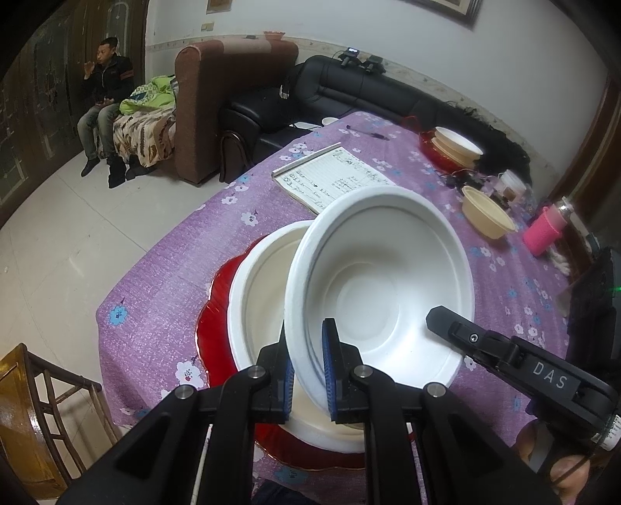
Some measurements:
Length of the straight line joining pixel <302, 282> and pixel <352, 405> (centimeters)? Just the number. 5.3
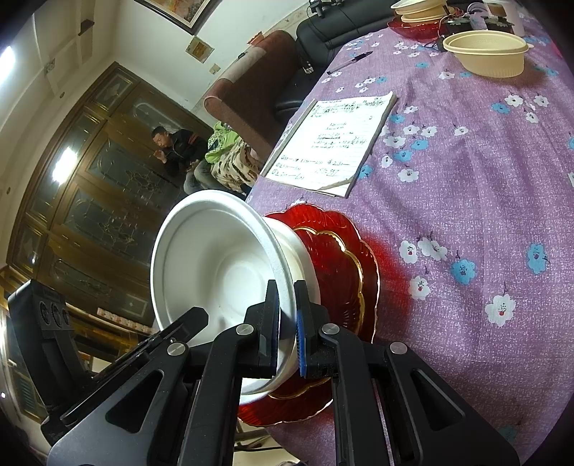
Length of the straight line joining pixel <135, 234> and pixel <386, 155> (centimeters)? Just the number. 298.7
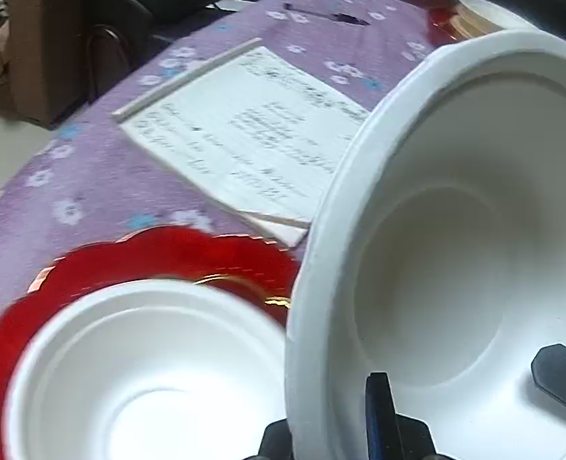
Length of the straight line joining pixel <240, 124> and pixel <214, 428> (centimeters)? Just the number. 22.9
